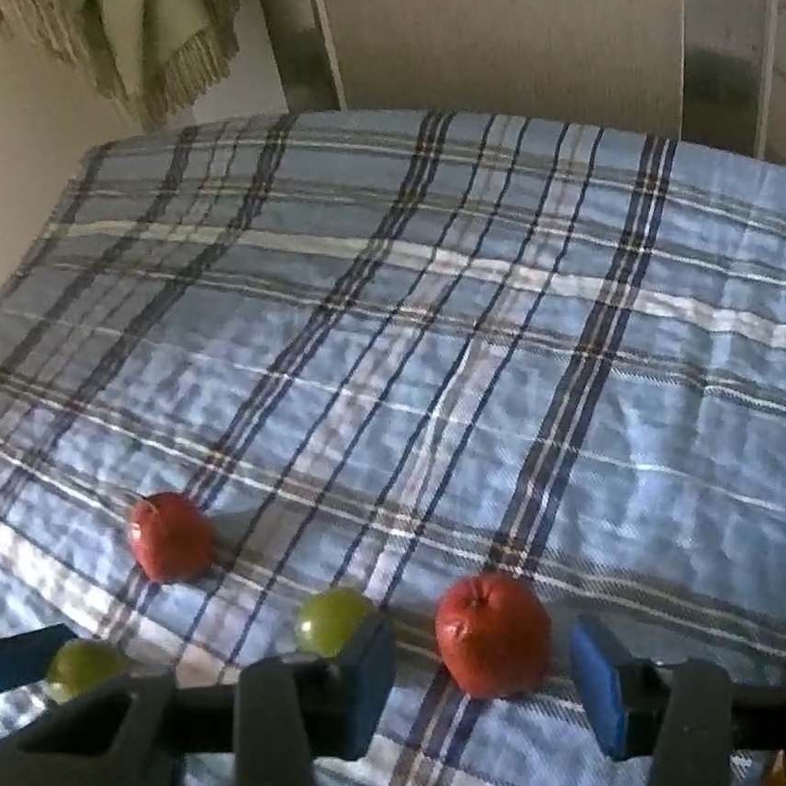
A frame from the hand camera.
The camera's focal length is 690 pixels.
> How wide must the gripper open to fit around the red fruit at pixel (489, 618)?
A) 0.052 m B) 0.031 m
B
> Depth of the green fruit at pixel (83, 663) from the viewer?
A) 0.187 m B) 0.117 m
A
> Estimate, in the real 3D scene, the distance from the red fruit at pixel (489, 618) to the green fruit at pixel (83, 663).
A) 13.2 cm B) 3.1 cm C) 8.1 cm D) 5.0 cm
A
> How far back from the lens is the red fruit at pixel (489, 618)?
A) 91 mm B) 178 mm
B
